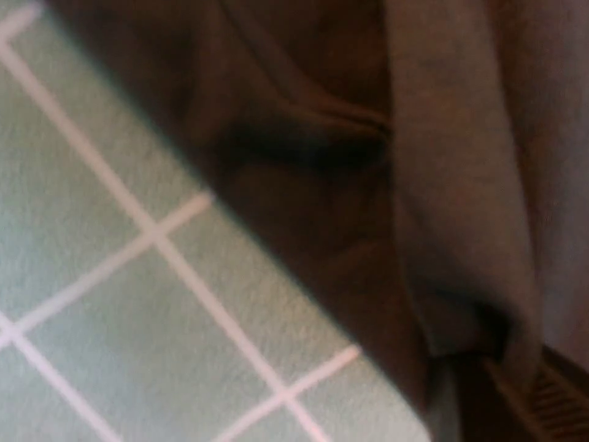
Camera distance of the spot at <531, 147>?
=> 12.0 centimetres from the camera.
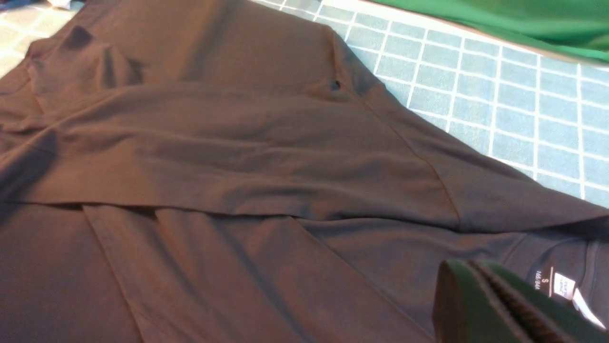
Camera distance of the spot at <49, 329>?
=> 35.2 centimetres from the camera.
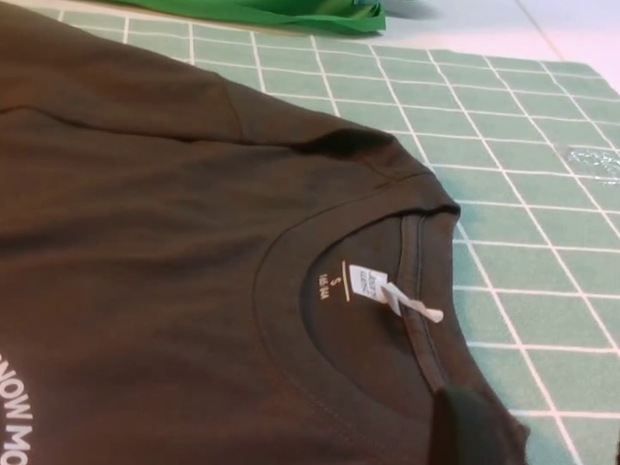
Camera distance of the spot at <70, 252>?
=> 35.4 centimetres from the camera.
